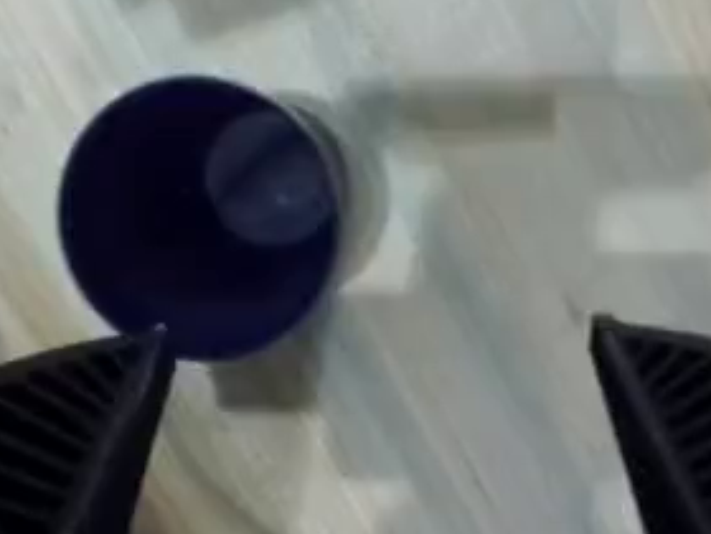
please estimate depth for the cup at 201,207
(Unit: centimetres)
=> 34.0 centimetres.
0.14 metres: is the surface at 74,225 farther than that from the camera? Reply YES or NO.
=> YES.
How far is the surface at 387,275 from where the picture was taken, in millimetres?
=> 348 millimetres.
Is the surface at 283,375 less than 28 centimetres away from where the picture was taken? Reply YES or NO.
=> NO.
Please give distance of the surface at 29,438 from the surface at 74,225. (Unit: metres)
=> 0.093 metres.
